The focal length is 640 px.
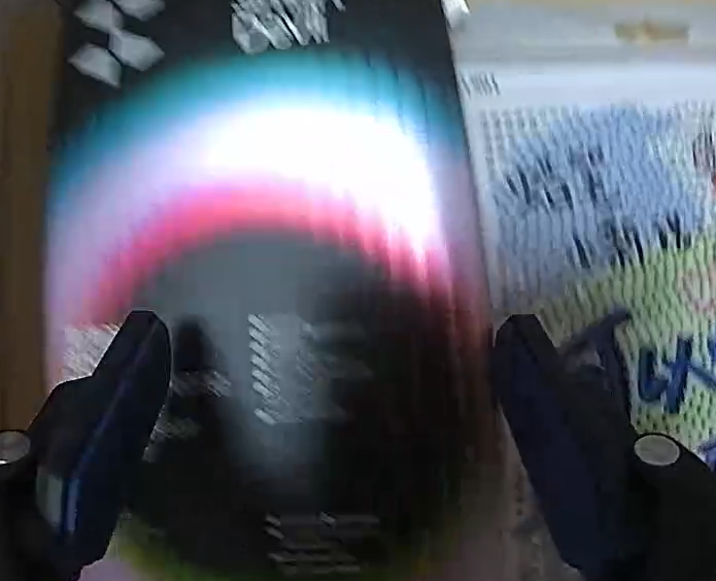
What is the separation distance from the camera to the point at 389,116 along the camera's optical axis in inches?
4.80

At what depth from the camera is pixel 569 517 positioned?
8.1 cm

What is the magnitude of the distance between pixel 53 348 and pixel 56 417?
0.045m

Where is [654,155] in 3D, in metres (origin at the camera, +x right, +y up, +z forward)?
(0.074, 0.031, 0.142)

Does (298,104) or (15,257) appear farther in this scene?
(15,257)

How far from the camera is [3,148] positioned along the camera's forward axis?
0.491ft

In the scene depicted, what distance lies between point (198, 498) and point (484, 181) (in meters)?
0.091

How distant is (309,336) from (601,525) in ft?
0.211

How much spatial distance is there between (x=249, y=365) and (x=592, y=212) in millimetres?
84

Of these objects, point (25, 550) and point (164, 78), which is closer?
point (25, 550)

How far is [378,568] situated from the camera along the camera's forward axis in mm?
114

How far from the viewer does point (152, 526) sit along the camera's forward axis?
116mm

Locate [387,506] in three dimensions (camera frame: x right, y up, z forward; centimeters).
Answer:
(0.6, -4.1, 11.5)

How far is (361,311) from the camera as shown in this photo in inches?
4.67

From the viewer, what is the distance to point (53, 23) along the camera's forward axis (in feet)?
0.501

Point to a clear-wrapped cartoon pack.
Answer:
(671, 233)

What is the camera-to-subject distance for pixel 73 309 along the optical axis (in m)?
0.121

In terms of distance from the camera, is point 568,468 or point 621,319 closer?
point 568,468
